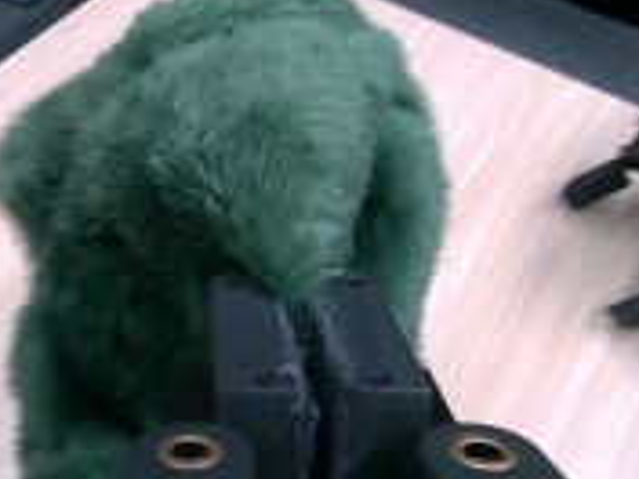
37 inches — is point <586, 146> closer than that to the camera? yes
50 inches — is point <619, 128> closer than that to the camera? yes
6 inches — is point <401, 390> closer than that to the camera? yes
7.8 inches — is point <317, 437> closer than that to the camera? yes
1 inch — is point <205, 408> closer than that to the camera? no
